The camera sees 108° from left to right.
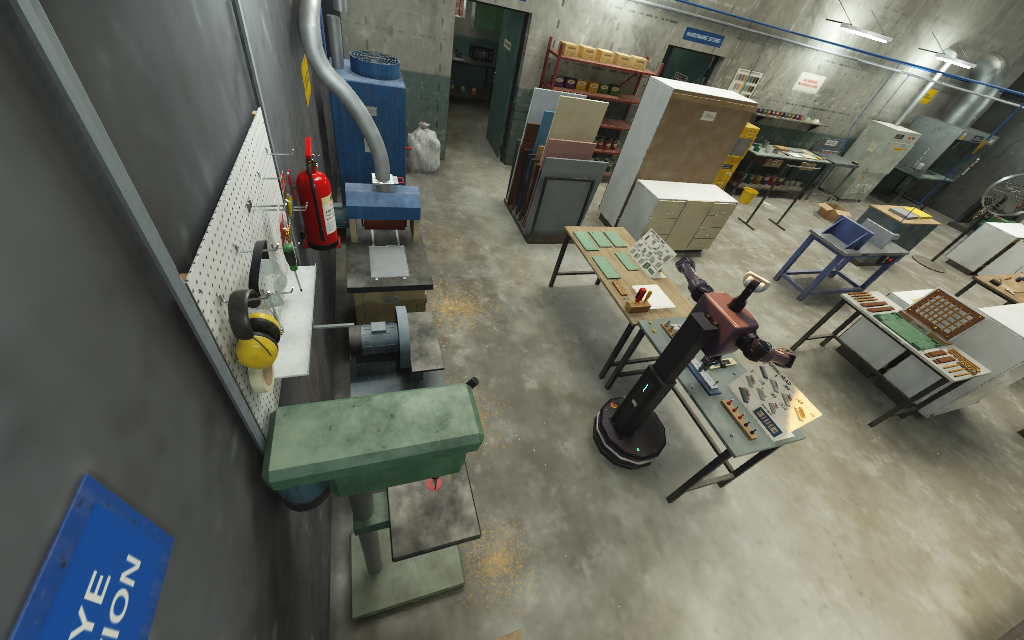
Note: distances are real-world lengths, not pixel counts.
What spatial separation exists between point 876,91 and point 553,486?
1071.1 cm

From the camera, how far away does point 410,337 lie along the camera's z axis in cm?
209.7

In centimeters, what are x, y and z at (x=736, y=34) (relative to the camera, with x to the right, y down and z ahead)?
(366.7, -466.3, 613.8)

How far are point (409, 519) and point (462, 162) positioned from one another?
591.9cm

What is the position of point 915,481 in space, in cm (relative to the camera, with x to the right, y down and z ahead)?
(357.8, 143.2, 333.2)

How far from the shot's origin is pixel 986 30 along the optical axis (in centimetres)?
753.5

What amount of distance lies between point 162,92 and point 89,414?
57.3 centimetres

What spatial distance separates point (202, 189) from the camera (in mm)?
799

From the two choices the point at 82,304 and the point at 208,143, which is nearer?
the point at 82,304

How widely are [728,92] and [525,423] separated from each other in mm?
4982

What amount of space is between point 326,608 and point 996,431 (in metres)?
6.515

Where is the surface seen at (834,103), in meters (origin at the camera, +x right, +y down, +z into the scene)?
(6.617, -4.442, 7.710)

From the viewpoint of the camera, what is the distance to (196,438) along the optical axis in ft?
2.269

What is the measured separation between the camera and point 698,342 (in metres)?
2.060

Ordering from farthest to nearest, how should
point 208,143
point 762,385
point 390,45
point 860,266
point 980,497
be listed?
point 860,266 → point 390,45 → point 980,497 → point 762,385 → point 208,143

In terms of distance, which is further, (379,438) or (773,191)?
(773,191)

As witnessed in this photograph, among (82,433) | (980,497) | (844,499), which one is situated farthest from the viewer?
(980,497)

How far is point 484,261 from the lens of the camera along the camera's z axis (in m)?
4.407

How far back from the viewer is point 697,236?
5.261 meters

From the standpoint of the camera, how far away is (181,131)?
0.725 meters

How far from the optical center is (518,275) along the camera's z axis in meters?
4.343

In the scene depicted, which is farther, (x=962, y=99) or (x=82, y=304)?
(x=962, y=99)

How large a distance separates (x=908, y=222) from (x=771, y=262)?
7.298ft
